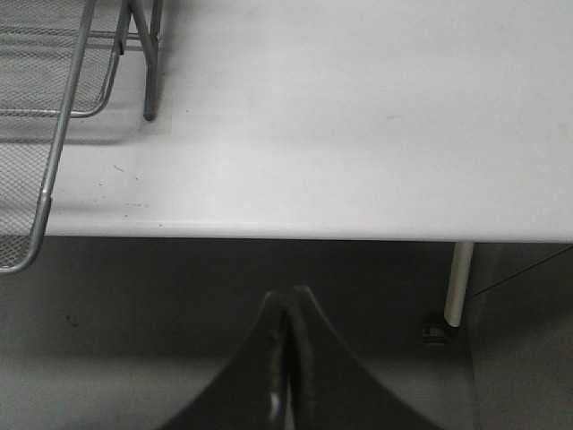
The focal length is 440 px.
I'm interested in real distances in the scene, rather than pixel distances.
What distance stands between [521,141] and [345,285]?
74.5 cm

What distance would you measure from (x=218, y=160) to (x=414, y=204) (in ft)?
0.618

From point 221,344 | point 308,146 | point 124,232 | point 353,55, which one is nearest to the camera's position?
point 124,232

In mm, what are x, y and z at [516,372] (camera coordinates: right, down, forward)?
(414, 298, 793)

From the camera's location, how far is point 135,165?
0.415 m

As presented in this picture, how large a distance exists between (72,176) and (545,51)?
50.8cm

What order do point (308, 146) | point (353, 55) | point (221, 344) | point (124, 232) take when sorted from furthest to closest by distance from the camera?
1. point (221, 344)
2. point (353, 55)
3. point (308, 146)
4. point (124, 232)

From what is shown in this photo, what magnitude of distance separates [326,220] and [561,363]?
0.499 m

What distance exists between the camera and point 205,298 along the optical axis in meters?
1.103

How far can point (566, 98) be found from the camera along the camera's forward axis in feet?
1.521

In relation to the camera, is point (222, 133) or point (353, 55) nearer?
point (222, 133)

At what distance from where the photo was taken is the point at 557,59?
48.3 centimetres

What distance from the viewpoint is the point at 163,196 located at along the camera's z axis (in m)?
0.404

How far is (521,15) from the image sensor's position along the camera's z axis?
50.7 cm

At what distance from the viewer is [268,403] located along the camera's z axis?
6.5cm

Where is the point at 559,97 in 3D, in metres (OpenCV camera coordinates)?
(0.287, -0.112, 0.464)

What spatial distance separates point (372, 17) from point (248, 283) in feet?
2.523

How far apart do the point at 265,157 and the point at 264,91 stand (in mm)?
77

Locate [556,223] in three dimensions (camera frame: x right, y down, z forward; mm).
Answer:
(249, 17, 407)

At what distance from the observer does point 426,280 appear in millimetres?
1135

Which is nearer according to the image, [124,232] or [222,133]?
[124,232]

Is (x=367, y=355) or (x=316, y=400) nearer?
(x=316, y=400)

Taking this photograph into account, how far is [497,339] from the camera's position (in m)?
0.864
